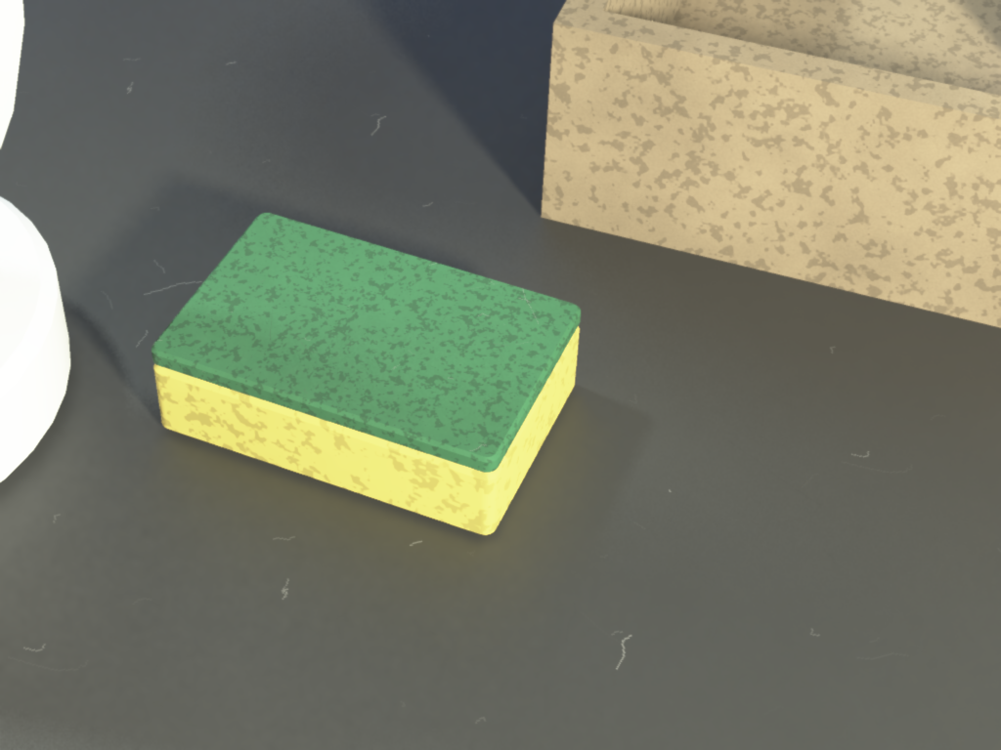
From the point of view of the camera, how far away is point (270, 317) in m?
0.492

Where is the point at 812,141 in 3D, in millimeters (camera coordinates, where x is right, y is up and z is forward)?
(93, 70, 523)

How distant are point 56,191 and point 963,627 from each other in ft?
1.045

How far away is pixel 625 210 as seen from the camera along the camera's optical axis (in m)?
0.564

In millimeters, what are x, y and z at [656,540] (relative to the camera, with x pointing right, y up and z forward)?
(43, -45, 481)

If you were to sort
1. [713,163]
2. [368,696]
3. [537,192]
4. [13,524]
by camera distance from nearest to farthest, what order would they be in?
[368,696] < [13,524] < [713,163] < [537,192]

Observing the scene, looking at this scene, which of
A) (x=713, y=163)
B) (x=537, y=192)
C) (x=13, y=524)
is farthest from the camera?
(x=537, y=192)

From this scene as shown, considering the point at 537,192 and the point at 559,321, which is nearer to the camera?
the point at 559,321

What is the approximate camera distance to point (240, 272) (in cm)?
50.5

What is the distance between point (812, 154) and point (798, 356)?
0.061m

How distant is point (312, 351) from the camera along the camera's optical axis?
0.483 metres

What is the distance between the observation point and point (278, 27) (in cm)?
65.1

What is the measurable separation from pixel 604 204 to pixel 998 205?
0.123m

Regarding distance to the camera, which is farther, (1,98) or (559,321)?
(559,321)

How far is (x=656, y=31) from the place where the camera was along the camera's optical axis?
0.524 m

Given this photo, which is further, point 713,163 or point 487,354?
point 713,163

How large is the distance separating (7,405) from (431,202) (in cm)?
16.8

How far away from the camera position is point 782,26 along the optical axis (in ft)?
2.157

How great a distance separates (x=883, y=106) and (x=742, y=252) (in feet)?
0.240

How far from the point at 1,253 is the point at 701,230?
215 mm

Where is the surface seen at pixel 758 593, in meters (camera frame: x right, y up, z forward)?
(0.069, -0.058, 0.469)

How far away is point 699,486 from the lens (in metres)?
0.495

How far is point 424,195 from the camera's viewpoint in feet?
1.915
